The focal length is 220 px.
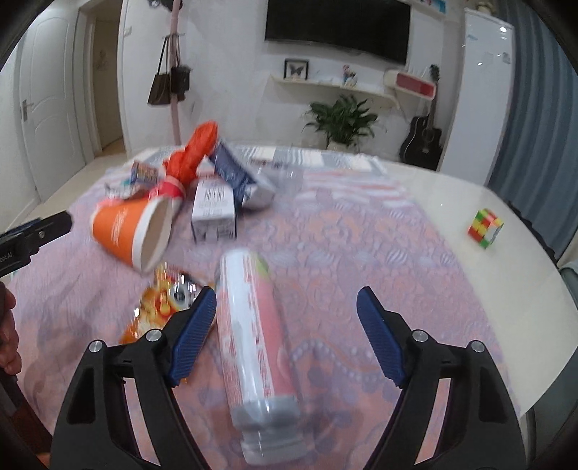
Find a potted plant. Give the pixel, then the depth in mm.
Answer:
(343, 119), 1281 mm

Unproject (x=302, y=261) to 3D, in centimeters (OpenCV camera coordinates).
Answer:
(1.6, 3.0, 25.3)

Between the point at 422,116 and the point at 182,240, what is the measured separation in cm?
202.5

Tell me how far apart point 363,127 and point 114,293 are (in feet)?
4.93

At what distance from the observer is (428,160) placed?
1609mm

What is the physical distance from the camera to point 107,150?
6.442 ft

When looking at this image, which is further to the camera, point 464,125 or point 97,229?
point 464,125

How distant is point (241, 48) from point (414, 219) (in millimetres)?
1682

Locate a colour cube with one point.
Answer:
(484,227)

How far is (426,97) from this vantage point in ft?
4.08

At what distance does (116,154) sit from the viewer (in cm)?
179.2

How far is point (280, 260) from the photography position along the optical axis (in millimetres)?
253

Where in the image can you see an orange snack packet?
[155,310]

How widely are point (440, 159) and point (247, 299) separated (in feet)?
6.62

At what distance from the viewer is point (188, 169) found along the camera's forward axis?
0.967 feet

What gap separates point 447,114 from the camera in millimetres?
1385

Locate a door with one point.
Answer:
(47, 119)

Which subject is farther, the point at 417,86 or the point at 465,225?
the point at 417,86

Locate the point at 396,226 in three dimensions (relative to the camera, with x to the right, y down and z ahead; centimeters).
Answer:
(16.8, -1.4, 31.9)

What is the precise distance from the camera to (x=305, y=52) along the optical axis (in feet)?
3.99

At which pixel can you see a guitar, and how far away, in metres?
(422, 141), 1.531 metres

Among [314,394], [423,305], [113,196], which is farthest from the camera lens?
[113,196]

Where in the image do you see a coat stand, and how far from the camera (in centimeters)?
[175, 123], 131.6 centimeters
